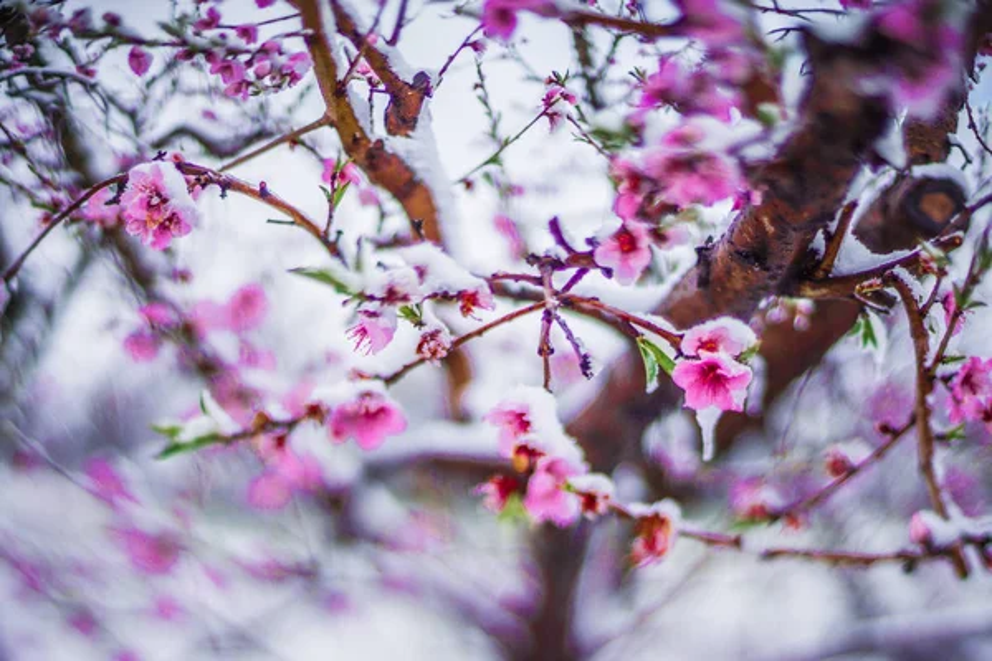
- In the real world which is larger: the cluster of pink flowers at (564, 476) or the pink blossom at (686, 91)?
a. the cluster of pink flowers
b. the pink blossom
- a. the cluster of pink flowers
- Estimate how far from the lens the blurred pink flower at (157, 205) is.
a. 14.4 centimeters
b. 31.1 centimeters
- b. 31.1 centimeters
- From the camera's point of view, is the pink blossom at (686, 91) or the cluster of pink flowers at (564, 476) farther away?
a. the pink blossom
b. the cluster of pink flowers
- b. the cluster of pink flowers
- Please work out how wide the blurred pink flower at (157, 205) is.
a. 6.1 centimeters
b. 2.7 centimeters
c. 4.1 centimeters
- c. 4.1 centimeters
